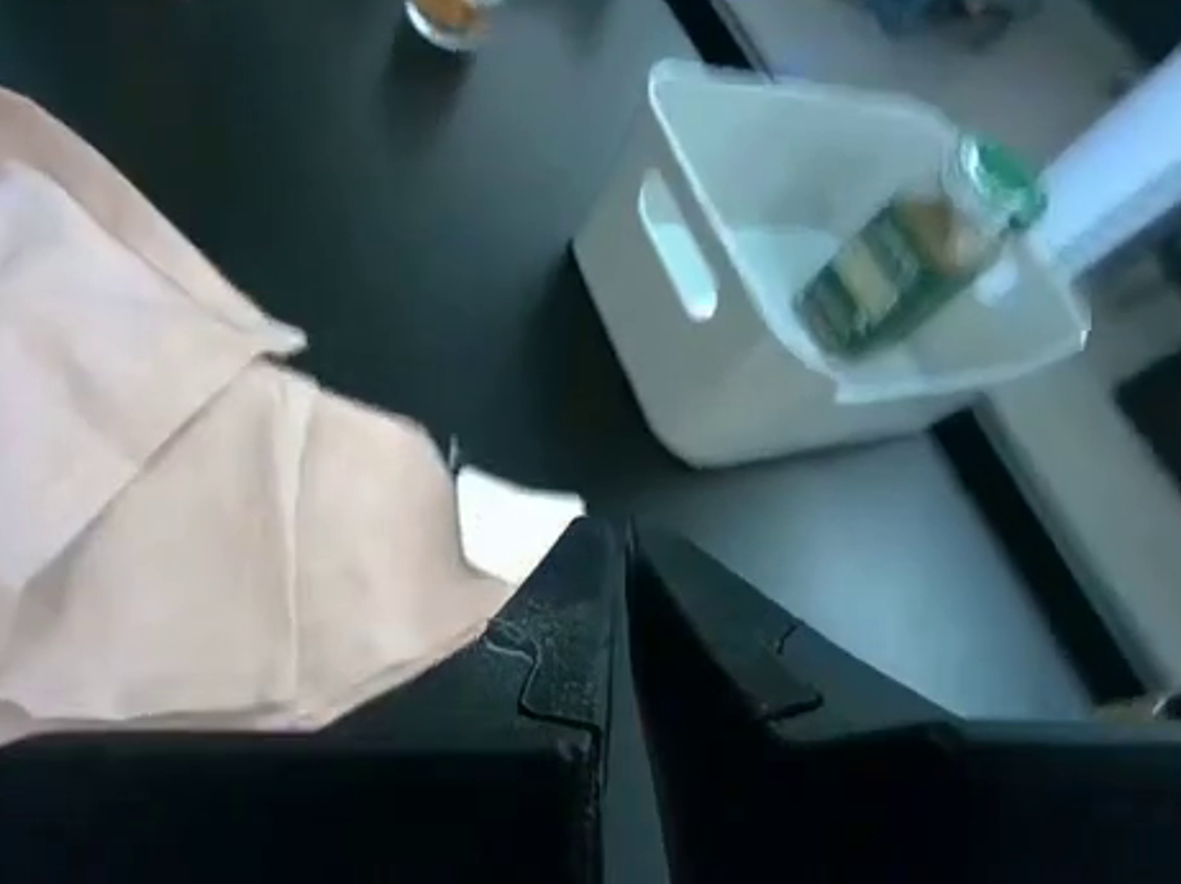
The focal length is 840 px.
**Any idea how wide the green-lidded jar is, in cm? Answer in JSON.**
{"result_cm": 5}

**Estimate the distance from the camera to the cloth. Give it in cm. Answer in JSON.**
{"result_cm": 21}

